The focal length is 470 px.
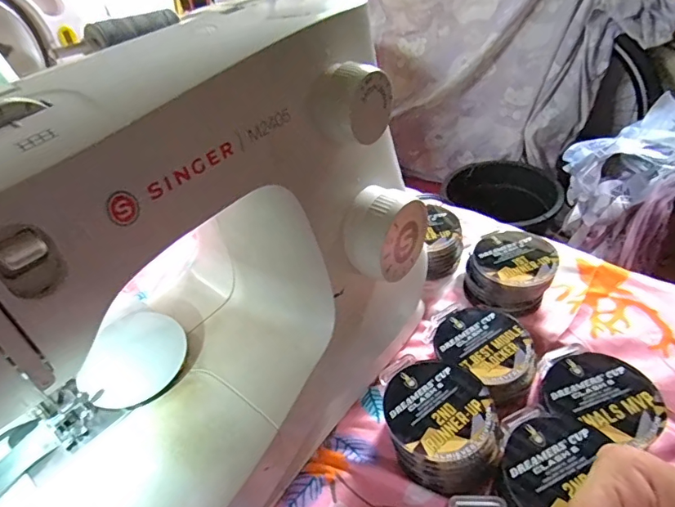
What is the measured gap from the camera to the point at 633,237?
917 mm

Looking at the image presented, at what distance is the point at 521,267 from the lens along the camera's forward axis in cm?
42.3

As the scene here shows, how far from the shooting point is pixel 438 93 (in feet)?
4.89

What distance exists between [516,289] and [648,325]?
0.377ft

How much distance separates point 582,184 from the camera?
94.6cm

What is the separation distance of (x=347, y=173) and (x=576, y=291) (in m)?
0.27

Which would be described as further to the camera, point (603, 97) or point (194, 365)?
point (603, 97)

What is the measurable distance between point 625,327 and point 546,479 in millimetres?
185

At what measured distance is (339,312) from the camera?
1.095 ft

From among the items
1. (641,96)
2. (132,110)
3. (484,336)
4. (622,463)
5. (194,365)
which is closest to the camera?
(622,463)

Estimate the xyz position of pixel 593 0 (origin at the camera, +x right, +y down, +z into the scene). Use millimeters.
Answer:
(676, -667, 1228)

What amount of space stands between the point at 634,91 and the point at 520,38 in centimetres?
34.7

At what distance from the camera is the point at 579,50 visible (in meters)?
1.29

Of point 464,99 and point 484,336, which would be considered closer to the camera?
point 484,336

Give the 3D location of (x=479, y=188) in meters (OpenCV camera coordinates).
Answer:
(0.422, -0.193, 1.385)

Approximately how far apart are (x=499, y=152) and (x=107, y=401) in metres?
1.44

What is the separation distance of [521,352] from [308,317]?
16.9 cm

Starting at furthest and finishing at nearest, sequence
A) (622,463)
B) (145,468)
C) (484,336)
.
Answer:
(484,336)
(145,468)
(622,463)

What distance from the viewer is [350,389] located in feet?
1.21

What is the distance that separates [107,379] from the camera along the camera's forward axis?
313 mm

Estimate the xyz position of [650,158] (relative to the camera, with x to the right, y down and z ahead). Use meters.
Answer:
(0.573, -0.174, 0.852)

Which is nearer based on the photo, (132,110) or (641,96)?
(132,110)

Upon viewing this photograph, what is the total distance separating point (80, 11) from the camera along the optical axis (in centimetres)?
144.3
